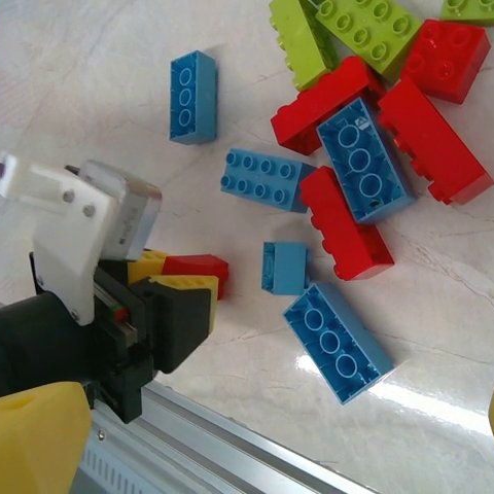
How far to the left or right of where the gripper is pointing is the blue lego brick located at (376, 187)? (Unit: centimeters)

right 5.1

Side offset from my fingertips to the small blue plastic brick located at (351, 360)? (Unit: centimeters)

right 3.8

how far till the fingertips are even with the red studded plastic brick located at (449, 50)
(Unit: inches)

6.1

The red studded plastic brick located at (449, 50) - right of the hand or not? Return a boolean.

True

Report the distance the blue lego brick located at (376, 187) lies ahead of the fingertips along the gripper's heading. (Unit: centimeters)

15.1

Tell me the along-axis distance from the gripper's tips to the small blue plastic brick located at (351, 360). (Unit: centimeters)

11.3

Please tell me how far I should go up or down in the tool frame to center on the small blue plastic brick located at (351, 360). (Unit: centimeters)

down 8.9

